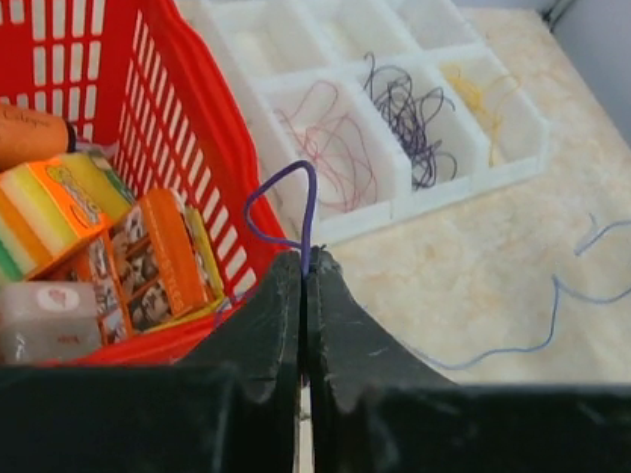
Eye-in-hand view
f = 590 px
1. Work out how far point column 531, row 309 is from the camera's viewpoint. Use a full sentence.
Along the camera's viewing axis, point column 531, row 309 is 0.690m out.
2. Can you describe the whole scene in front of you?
My gripper is holding a looped purple strand above a beige, marbled surface. To the left is a red plastic basket with slotted sides, holding several colourful packages. Behind it is a white tray split into compartments, some of which hold tangled strands of different colours, and a loose bluish strand lies on the surface to the right.
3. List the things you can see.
Red basket, colourful packages, white compartment tray, coloured strands, gripper jaws, beige surface
4. Between point column 398, row 248 and the red basket at column 136, row 53, what's closest to the camera? Use a full sentence.
Comparing how far point column 398, row 248 and the red basket at column 136, row 53 are from the camera, the nearer is the red basket at column 136, row 53.
5. What's the distance between point column 150, row 106 and the red basket at column 136, row 53? Use a full sentence.
The estimated distance from the red basket at column 136, row 53 to point column 150, row 106 is 0.048m.
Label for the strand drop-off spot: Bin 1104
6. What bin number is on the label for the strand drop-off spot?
1104
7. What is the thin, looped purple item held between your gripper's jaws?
A piece of purple string or cord
